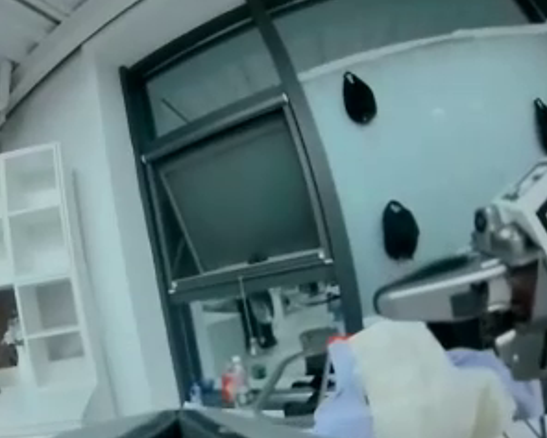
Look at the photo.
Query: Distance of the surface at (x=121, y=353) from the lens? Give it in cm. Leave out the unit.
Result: 110
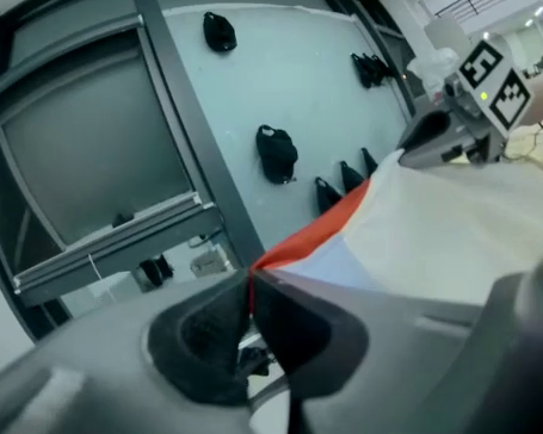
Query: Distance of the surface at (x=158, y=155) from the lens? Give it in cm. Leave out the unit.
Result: 63
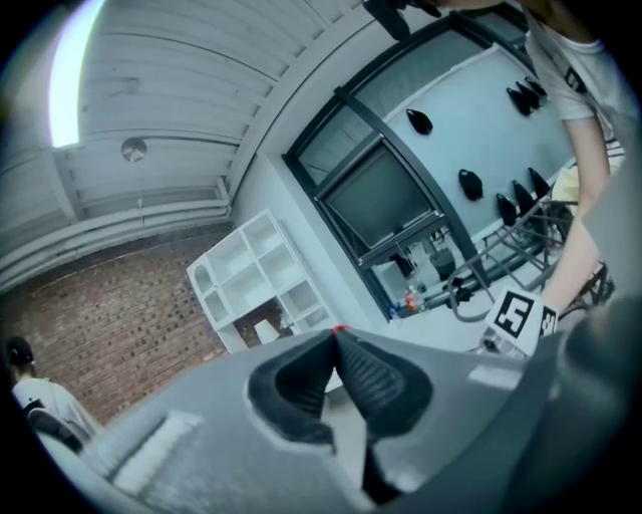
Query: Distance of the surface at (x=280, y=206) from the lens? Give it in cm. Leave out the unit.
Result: 140
